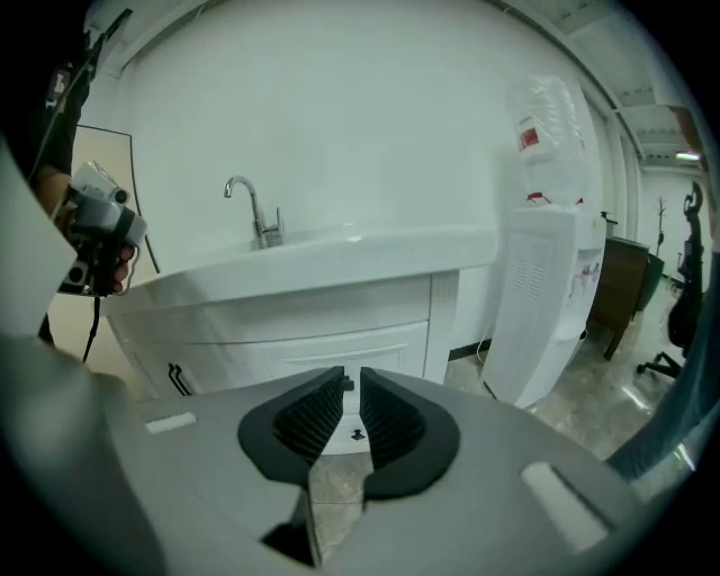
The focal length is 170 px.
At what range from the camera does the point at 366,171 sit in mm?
588

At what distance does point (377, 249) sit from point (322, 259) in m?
0.061

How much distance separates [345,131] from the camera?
0.531 metres

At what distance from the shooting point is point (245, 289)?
18.8cm

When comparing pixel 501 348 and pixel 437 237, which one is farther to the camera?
pixel 501 348

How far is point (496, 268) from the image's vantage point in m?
0.731

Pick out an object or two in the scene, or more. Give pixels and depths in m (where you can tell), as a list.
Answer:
- water dispenser [546, 304]
- cabinet [226, 354]: 0.256 m
- drawer [383, 342]

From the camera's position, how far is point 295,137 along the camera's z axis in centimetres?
52.9

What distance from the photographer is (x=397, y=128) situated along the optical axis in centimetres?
53.0

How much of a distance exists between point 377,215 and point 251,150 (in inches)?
23.68

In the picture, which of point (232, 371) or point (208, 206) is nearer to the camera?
point (232, 371)

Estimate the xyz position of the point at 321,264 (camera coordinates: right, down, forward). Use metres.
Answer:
(-0.039, -0.021, 0.186)

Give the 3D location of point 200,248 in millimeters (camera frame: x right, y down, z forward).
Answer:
(-749, -173, 639)

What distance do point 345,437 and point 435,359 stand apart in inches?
13.02

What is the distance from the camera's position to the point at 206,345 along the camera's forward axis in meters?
0.247

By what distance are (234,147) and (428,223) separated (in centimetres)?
89.6

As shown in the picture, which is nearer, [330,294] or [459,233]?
[459,233]

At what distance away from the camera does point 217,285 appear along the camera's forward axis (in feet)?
0.601
